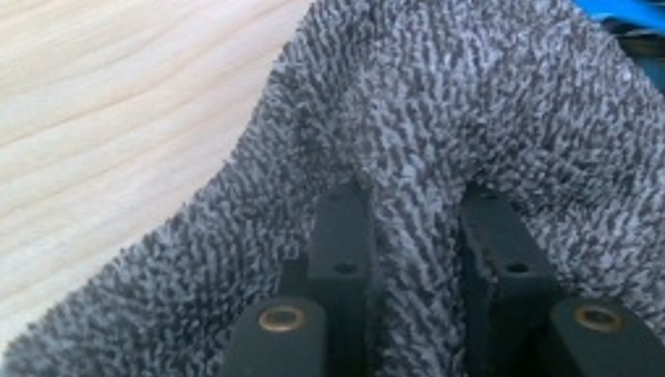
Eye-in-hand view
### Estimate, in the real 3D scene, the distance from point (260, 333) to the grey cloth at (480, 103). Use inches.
1.8in

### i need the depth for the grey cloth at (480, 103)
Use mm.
85mm

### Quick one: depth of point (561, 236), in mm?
86mm

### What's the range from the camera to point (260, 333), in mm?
65mm

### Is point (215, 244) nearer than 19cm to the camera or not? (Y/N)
Y

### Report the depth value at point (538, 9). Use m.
0.094m

